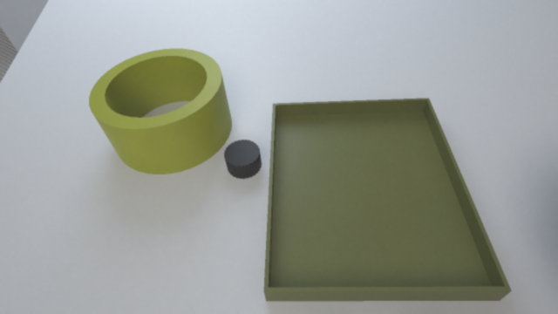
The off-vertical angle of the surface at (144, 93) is 0 deg.
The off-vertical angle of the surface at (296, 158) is 90 deg.
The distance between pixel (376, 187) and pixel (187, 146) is 137 mm.
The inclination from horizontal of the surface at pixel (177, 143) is 90 deg.
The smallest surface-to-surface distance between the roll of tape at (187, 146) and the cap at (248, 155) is 14 mm.
